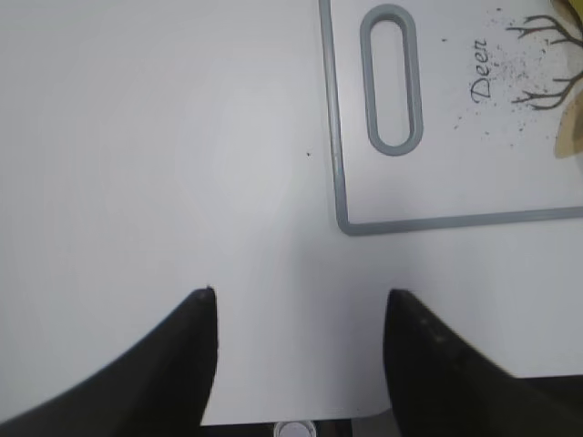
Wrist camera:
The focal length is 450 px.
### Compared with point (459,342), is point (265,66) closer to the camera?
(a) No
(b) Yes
a

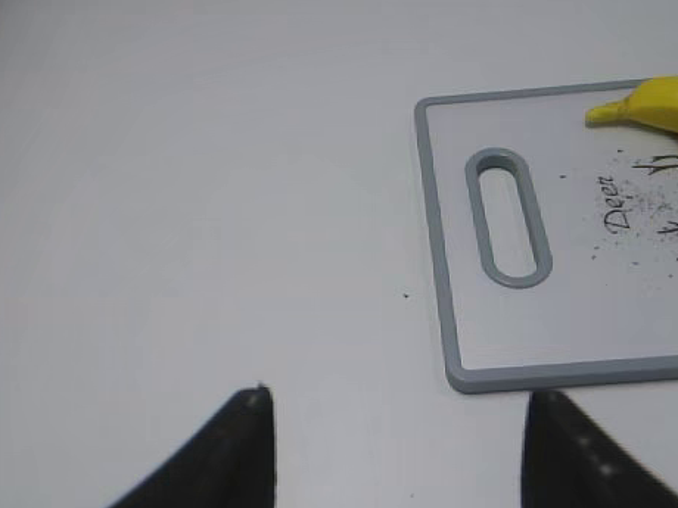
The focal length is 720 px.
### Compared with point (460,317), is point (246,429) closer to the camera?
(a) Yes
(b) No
a

